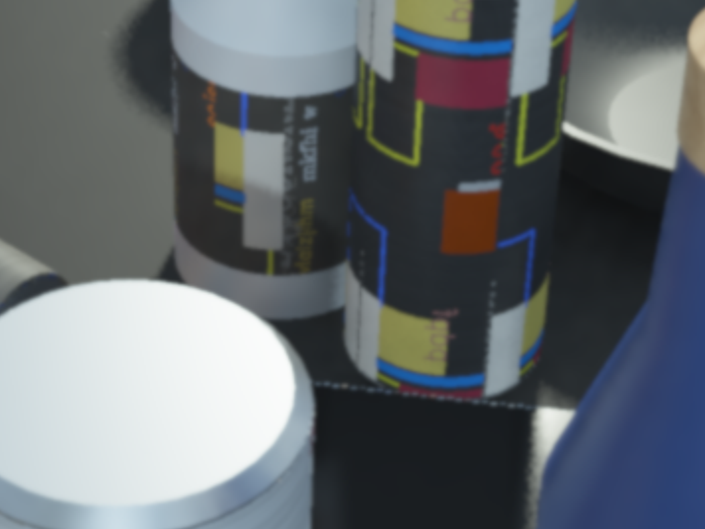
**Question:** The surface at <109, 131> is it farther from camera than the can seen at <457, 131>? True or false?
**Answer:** true

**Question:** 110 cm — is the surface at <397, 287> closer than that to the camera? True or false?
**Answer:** true

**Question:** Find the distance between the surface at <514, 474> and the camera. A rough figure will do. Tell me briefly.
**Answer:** 61 cm from the camera.

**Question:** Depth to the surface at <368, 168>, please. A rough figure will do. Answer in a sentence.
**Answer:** Its depth is about 61 cm.

